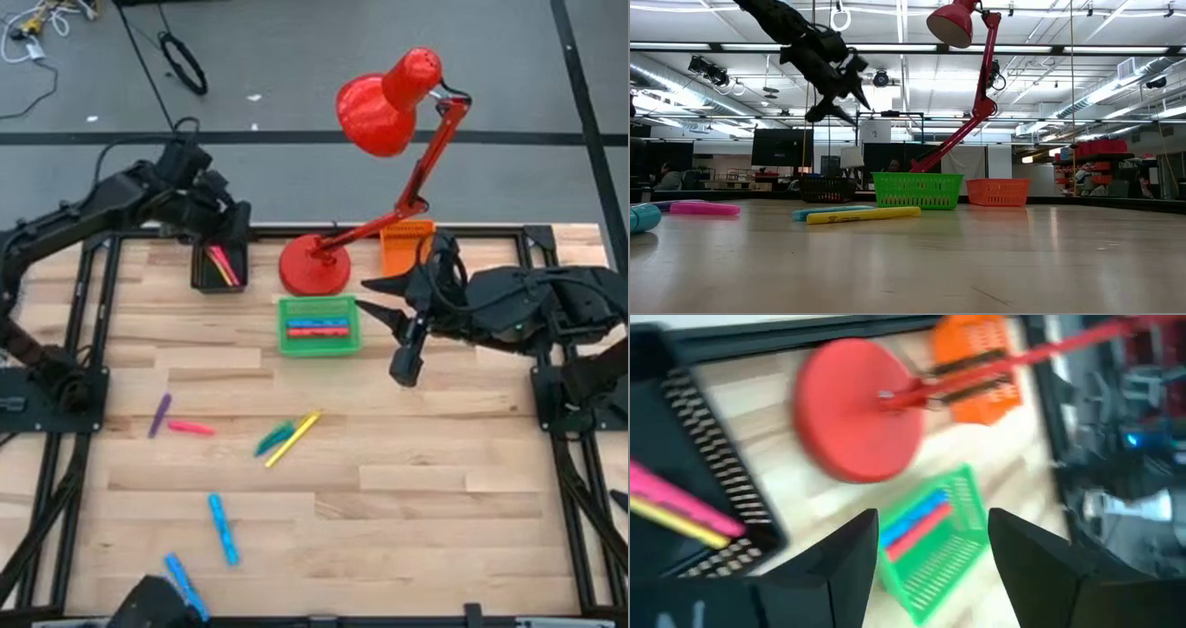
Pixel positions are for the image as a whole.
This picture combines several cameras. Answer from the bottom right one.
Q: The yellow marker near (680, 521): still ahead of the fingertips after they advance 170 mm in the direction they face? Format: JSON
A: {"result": false}
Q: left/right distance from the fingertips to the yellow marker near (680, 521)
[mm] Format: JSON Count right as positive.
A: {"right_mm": -169}
